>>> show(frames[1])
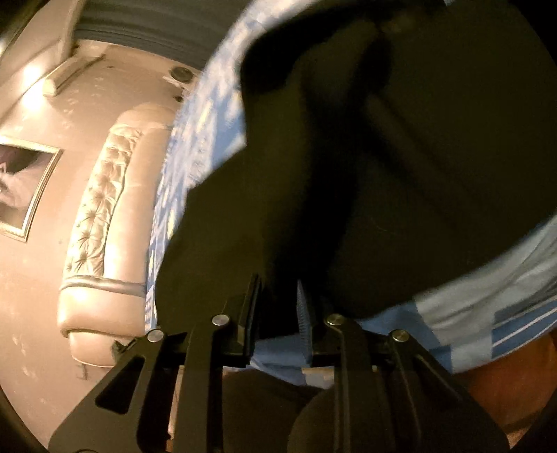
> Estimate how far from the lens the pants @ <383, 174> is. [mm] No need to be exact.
Its depth is about 105 mm.
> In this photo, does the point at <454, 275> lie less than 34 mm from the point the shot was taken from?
no
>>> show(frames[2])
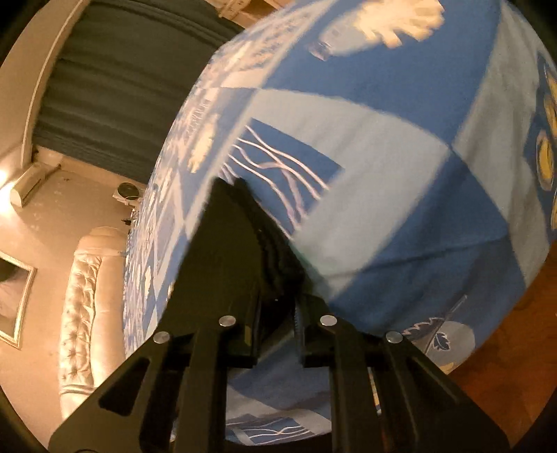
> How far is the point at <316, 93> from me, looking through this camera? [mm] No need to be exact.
About 139 mm.
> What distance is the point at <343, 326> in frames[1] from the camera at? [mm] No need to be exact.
75 mm.
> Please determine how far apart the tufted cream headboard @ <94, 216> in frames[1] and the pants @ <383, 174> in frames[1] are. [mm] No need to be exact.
The distance is about 1451 mm.
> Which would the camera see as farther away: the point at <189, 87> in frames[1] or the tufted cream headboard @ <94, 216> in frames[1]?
The point at <189, 87> in frames[1].
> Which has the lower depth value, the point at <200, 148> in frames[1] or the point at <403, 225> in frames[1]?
The point at <403, 225> in frames[1] is the nearer one.
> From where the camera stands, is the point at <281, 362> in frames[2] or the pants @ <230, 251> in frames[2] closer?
The point at <281, 362> in frames[2] is nearer the lens.
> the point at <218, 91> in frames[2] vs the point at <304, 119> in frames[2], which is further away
The more distant is the point at <218, 91> in frames[2].
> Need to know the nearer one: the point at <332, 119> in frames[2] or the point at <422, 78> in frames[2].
The point at <422, 78> in frames[2] is closer to the camera.
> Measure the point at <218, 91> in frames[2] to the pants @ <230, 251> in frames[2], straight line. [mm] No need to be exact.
407 mm
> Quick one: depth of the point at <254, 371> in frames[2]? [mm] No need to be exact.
That's 126 mm.
